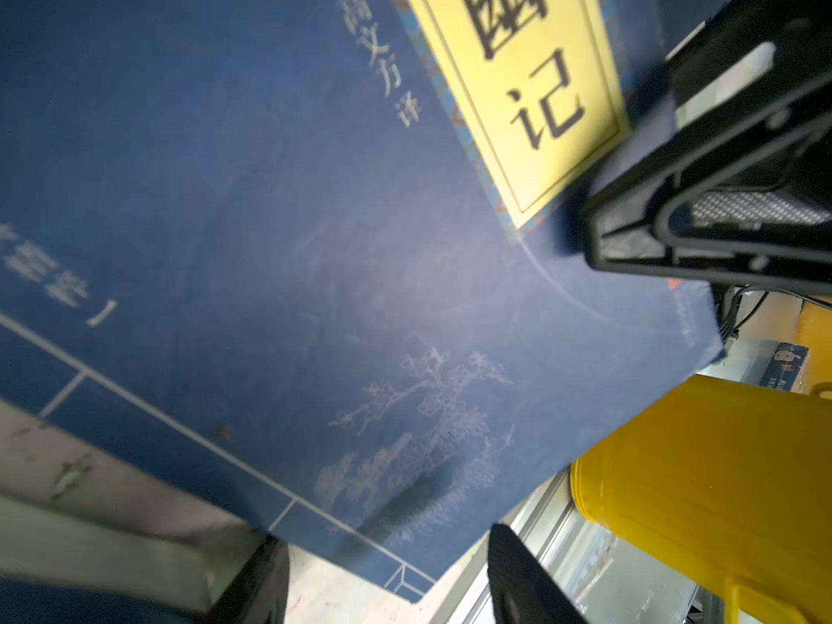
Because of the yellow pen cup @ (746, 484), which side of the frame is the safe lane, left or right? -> Left.
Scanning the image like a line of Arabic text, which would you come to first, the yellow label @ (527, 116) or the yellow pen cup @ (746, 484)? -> The yellow pen cup.
